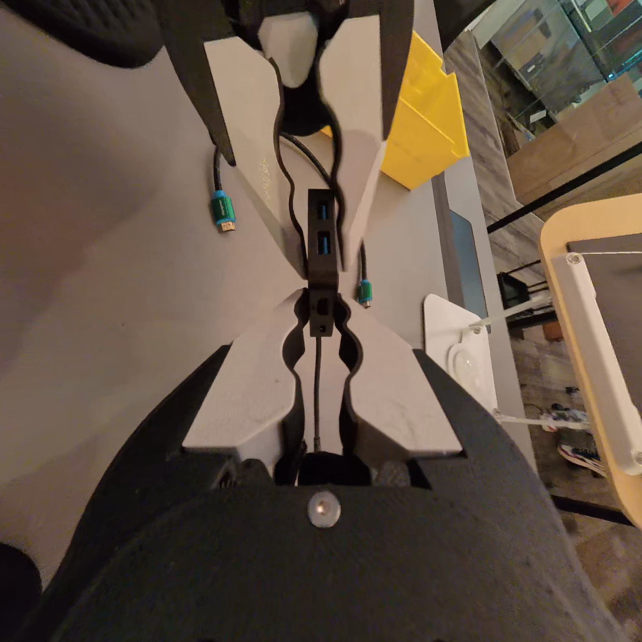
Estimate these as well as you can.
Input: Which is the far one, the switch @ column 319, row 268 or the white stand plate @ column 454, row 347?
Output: The white stand plate is further.
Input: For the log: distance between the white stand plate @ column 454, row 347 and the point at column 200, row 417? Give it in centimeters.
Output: ~42.2 centimeters
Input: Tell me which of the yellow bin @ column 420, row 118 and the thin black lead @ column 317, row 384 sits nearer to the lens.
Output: I'd say the thin black lead.
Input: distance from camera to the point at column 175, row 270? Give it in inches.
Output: It's 9.7 inches away.
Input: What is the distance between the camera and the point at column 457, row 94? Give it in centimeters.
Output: Approximately 46.7 centimeters.
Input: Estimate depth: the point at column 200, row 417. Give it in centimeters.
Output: It's about 7.0 centimeters away.
